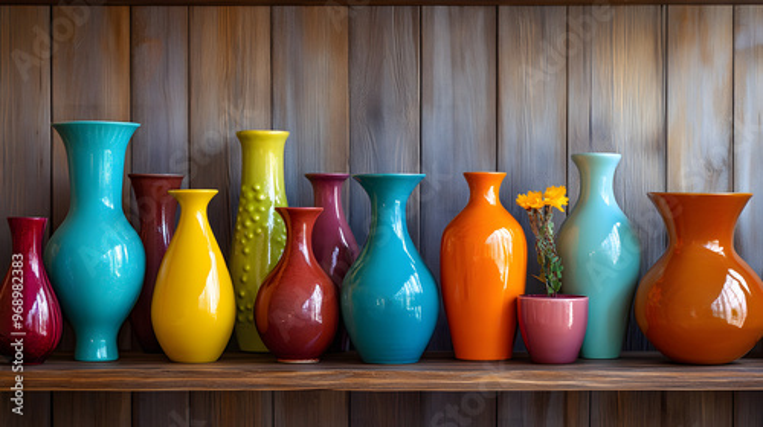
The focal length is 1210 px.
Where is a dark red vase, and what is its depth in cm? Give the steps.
Location: (153, 244)
Endpoints: (144, 349), (157, 174)
Apparent span = √((157 - 144)² + (349 - 174)²) = 175 px
True span ≈ 24.8 cm
Distance from the camera = focal length × true span / apparent span = 1210 × 24.8 / 175 = 171.5 cm
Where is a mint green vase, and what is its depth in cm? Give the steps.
Location: (600, 255)
Endpoints: (594, 153), (606, 357)
Apparent span = √((606 - 594)² + (357 - 153)²) = 204 px
True span ≈ 28.2 cm
Distance from the camera = focal length × true span / apparent span = 1210 × 28.2 / 204 = 167.3 cm
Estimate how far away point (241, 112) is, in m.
1.791
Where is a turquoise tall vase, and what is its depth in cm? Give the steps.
Location: (96, 238)
Endpoints: (96, 122), (96, 360)
Apparent span = 360 - 122 = 238 px
True span ≈ 32.1 cm
Distance from the camera = focal length × true span / apparent span = 1210 × 32.1 / 238 = 163.2 cm
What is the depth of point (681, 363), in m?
1.618
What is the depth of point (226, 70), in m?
1.793
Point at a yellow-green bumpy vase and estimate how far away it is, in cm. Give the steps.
Location: (257, 226)
Endpoints: (246, 349), (266, 131)
Apparent span = √((266 - 246)² + (349 - 131)²) = 219 px
True span ≈ 30.7 cm
Distance from the camera = focal length × true span / apparent span = 1210 × 30.7 / 219 = 169.6 cm
